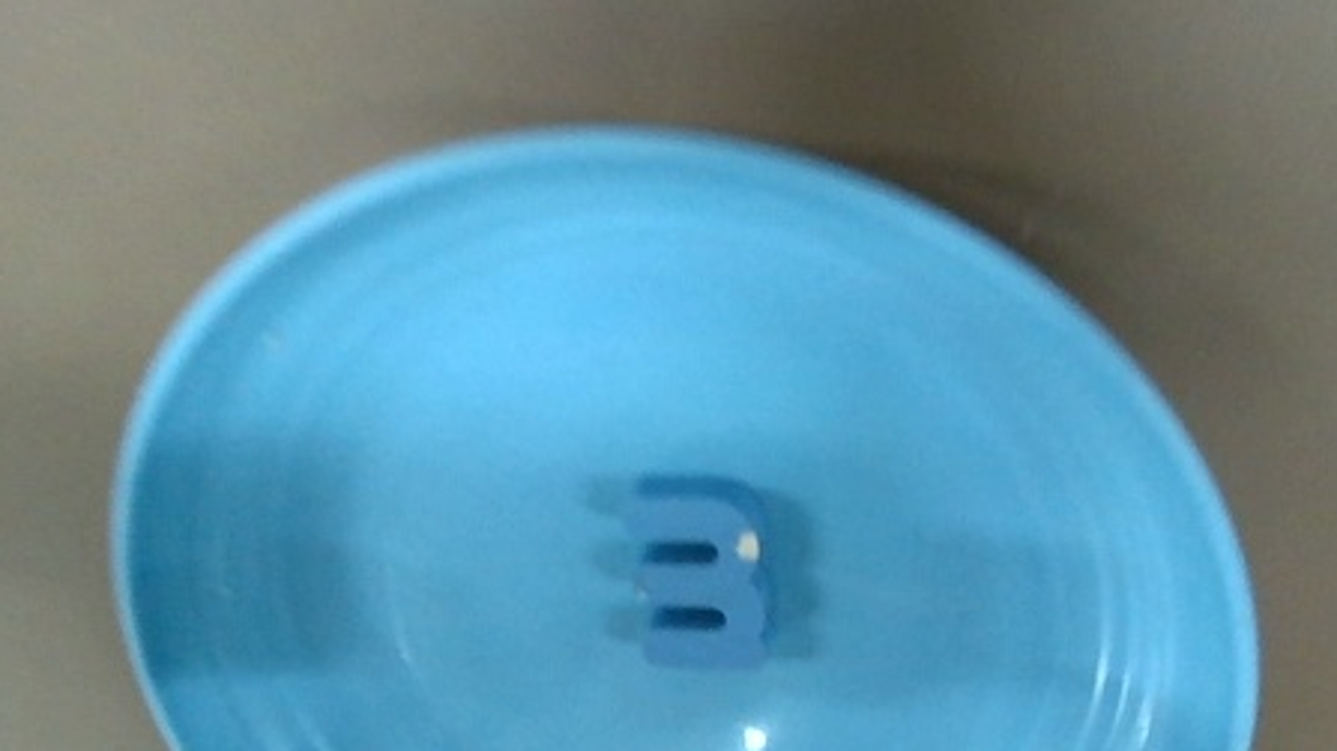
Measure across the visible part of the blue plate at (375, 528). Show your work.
Real size ≈ 18.8 cm
Opposite edges: (116, 505), (1254, 638)
Size in the image = sqrt((1254 - 116)^2 + (638 - 505)^2) = 1146 px
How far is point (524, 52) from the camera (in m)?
0.177
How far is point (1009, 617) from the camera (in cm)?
20.6
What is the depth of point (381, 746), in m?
0.235
